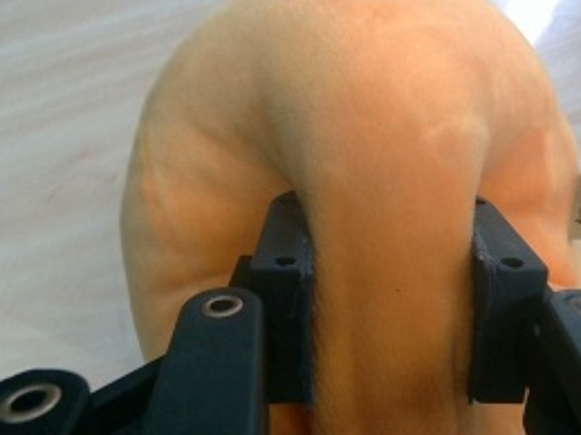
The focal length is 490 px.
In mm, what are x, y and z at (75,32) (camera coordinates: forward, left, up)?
(297, 126, 109)

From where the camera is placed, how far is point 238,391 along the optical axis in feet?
0.19

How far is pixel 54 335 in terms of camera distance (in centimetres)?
20.4

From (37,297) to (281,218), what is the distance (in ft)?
0.53

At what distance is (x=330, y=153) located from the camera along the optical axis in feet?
0.29

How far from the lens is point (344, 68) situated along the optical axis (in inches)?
3.49

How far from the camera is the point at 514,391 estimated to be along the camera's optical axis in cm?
8.0

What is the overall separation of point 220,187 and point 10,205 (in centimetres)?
17.1

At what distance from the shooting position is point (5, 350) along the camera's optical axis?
0.20 m

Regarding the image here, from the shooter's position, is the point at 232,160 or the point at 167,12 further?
the point at 167,12

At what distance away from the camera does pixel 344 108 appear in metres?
0.09

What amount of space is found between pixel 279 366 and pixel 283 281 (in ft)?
0.05

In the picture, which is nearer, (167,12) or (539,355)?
(539,355)

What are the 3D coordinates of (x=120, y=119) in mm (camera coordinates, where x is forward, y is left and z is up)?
(257, 87, 50)

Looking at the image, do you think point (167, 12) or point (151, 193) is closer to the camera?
point (151, 193)

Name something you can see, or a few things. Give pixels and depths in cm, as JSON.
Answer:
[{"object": "orange plush toy", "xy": [362, 113], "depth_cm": 8.6}]

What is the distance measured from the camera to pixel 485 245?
0.08 meters
